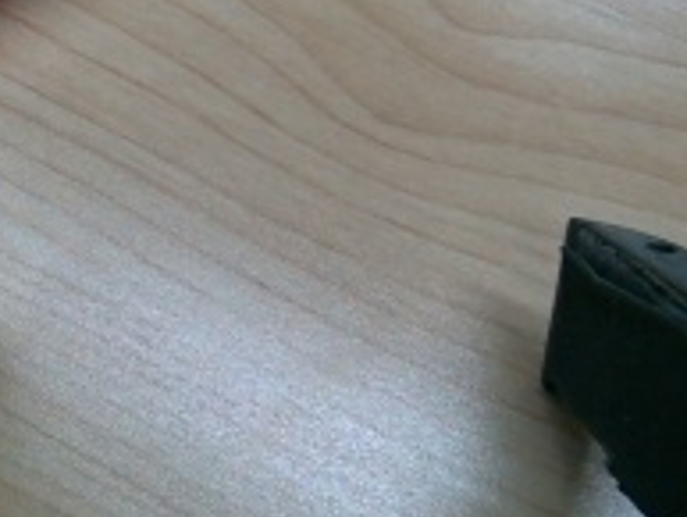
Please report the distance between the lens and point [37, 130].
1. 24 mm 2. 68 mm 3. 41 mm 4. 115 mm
4.
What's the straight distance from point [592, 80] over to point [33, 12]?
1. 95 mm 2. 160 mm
1.
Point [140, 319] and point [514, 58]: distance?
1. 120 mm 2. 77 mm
2.
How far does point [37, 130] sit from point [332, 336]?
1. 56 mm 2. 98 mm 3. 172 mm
1.
